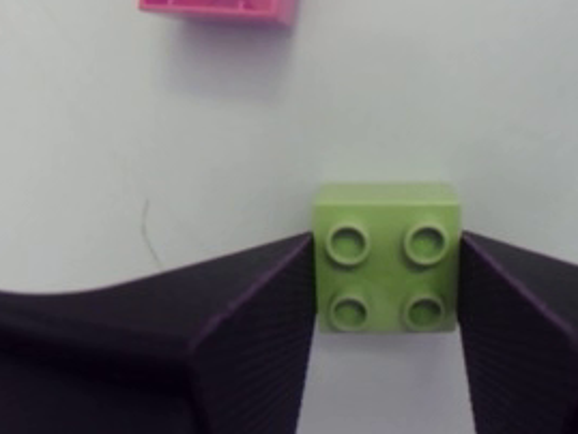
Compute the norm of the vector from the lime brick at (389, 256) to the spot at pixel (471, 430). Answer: 0.076 m
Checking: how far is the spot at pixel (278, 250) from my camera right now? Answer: 0.090 m
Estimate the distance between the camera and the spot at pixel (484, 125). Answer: 0.108 m
